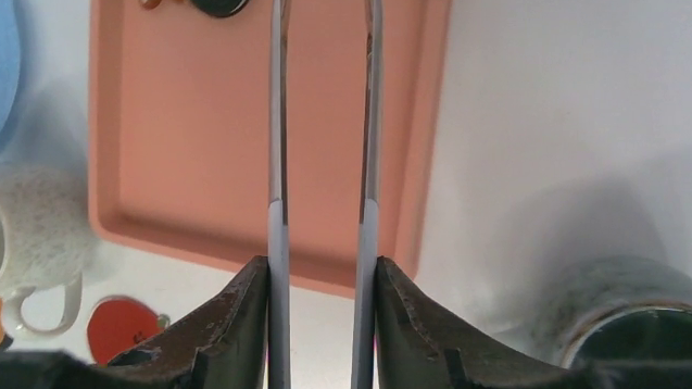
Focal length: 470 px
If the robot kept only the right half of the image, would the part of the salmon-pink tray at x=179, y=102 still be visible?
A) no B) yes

A

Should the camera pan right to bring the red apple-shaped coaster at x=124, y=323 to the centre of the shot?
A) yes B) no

B

